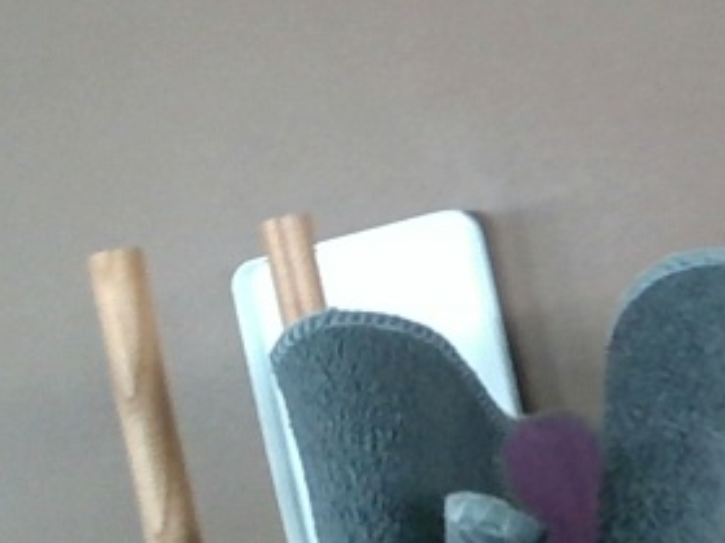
Q1. Calculate the distance from point (388, 245) to the towel near (682, 461). Answer in inches.
A1. About 9.7 in apart.

Q2. distance camera the towel near (682, 461)
Answer in inches.
A2. Its depth is about 6.1 in.

Q3. From where this photo was taken, how far away is point (203, 224), in inches?
A3. 17.2 in or so.

Q4. Distance of point (666, 68) from the lens, in inches?
A4. Close to 13.9 in.

